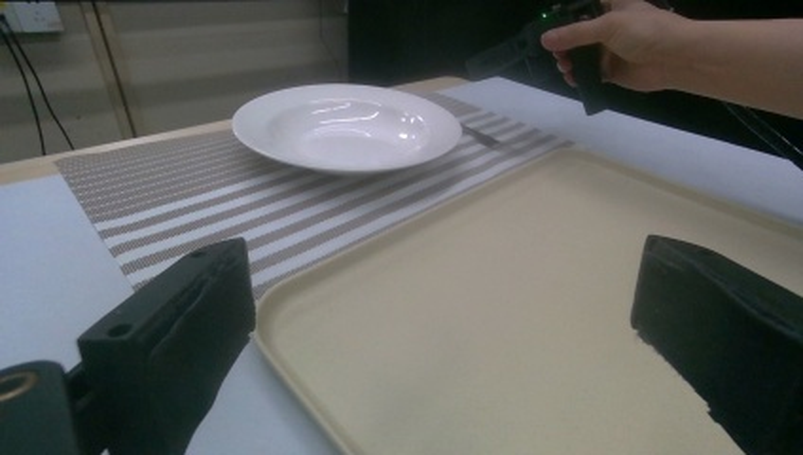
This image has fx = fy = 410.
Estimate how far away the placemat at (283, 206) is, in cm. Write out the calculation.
Actual size ~ 35.6 cm
Edges: (100, 238), (517, 166)
Apparent size = sqrt((517 - 100)**2 + (238 - 166)**2) = 423 px
Distance from the camera = focal length * actual size / apparent size = 410 * 35.6 / 423 = 34.5 cm
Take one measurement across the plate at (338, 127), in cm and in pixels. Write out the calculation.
Actual size ~ 20.8 cm
Edges: (233, 128), (461, 128)
Apparent size = 461 - 233 = 228 px
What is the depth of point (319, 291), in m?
0.25
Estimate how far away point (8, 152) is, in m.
1.12
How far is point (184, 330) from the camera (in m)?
0.07
